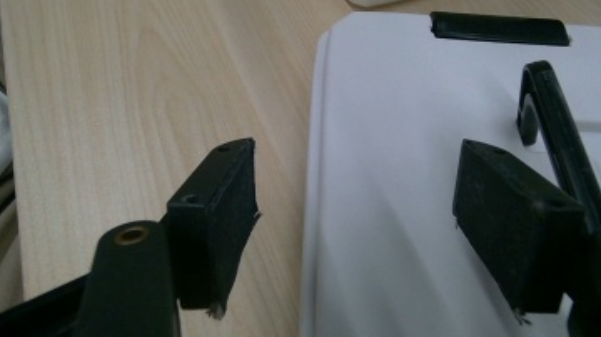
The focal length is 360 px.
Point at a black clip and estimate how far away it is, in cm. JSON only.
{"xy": [498, 29], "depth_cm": 17.7}
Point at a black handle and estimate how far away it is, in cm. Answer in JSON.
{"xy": [560, 137], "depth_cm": 10.3}
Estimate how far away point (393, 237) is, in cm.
12.6
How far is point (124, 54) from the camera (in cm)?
19.2
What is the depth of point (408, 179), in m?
0.137
